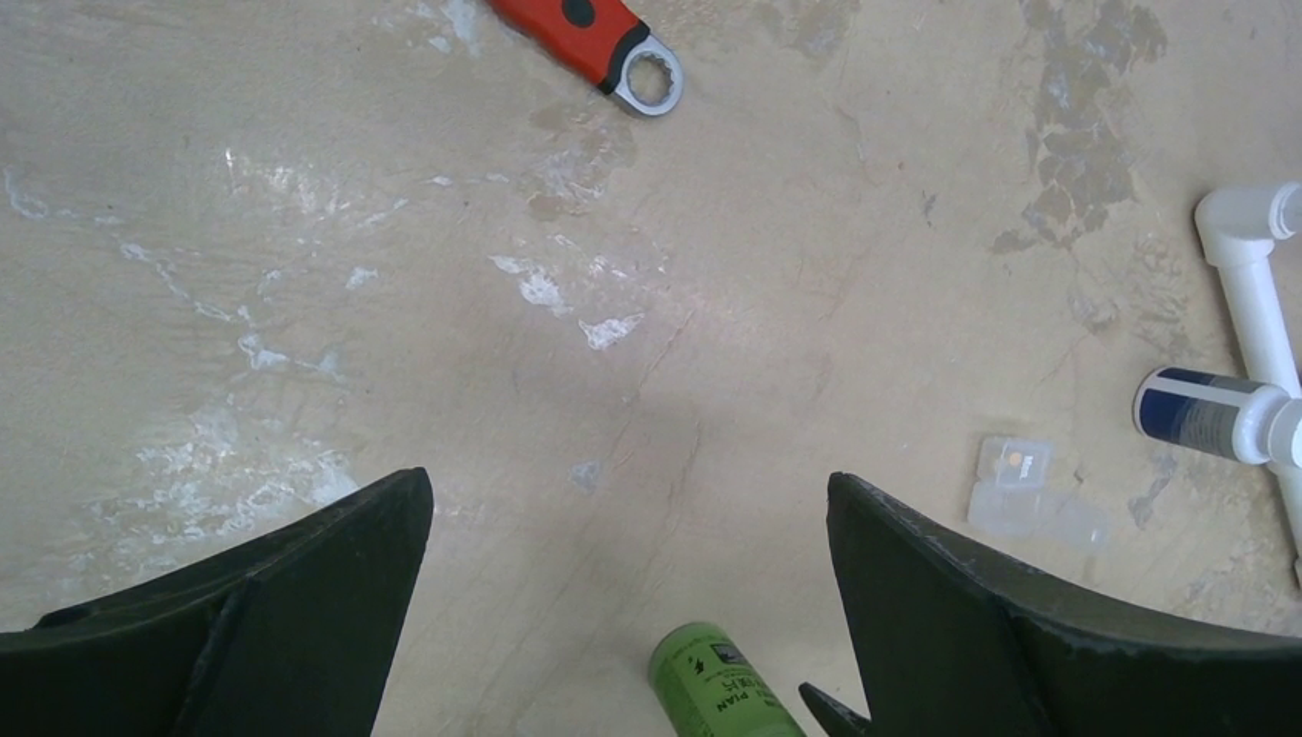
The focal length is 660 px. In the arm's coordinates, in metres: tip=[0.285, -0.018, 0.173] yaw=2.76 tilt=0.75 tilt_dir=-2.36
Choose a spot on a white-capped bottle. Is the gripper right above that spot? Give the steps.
White-capped bottle: at (1227, 415)
Spot straight below the gripper: (516, 369)
Offset right in the picture: about 0.416 m
Offset up in the picture: about -0.039 m
Picture right, in the arm's axes = (cos(yaw), sin(yaw)) = (cos(2.76), sin(2.76)) = (-0.928, 0.372)
Picture up, in the arm's axes = (-sin(yaw), cos(yaw)) = (-0.372, -0.928)
Move = offset right * picture right + offset up * picture up = 0.416 * (-0.928, 0.372) + (-0.039) * (-0.372, -0.928) = (-0.372, 0.191) m
New position = tip + move = (0.285, -0.018) + (-0.372, 0.191) = (-0.087, 0.173) m
Distance to move = sqrt((-0.372)^2 + 0.191^2) = 0.418 m
Lined up (within 0.02 m)? 0.418 >= 0.02, so no
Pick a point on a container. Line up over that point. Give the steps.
Container: at (720, 702)
Spot straight below the gripper: (516, 369)
Offset right in the picture: about 0.081 m
Offset up in the picture: about -0.152 m
Picture right, in the arm's axes = (cos(yaw), sin(yaw)) = (cos(2.76), sin(2.76)) = (-0.928, 0.372)
Picture up, in the arm's axes = (-sin(yaw), cos(yaw)) = (-0.372, -0.928)
Move = offset right * picture right + offset up * picture up = 0.081 * (-0.928, 0.372) + (-0.152) * (-0.372, -0.928) = (-0.019, 0.171) m
New position = tip + move = (0.285, -0.018) + (-0.019, 0.171) = (0.266, 0.153) m
Distance to move = sqrt((-0.019)^2 + 0.171^2) = 0.172 m
Already lined up (within 0.02 m)? 0.172 >= 0.02, so no
